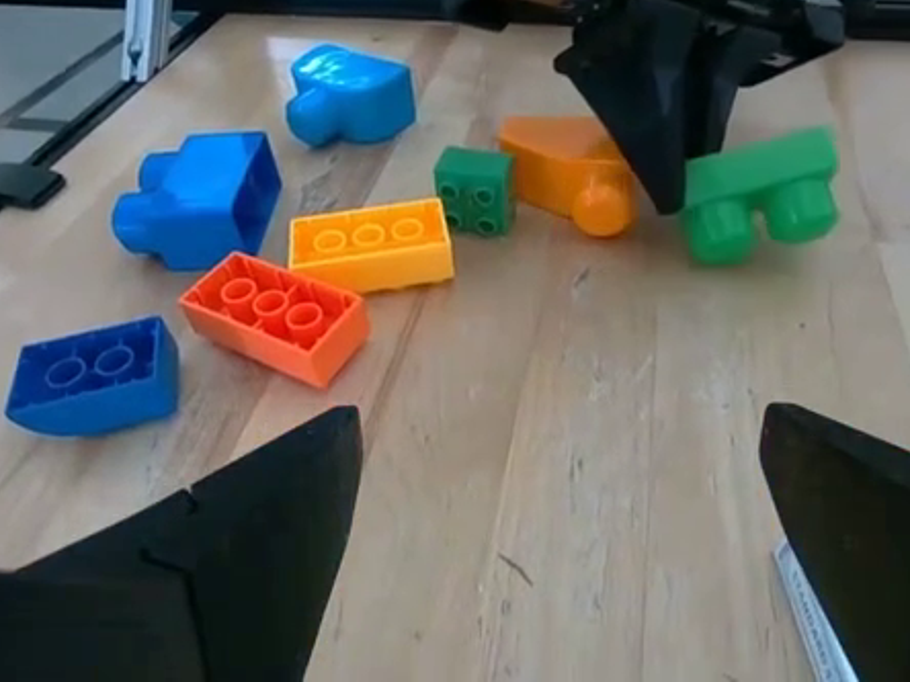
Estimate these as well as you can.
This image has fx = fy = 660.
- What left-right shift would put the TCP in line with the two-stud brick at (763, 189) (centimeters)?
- Right 9.5 cm
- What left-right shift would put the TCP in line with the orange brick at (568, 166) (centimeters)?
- Right 2.1 cm
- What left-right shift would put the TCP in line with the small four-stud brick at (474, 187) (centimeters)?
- Left 2.0 cm
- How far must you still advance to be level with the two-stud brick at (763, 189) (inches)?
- About 6.5 in
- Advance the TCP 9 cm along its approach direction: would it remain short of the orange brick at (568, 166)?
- Yes
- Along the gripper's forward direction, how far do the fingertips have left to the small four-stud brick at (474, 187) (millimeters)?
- About 191 mm
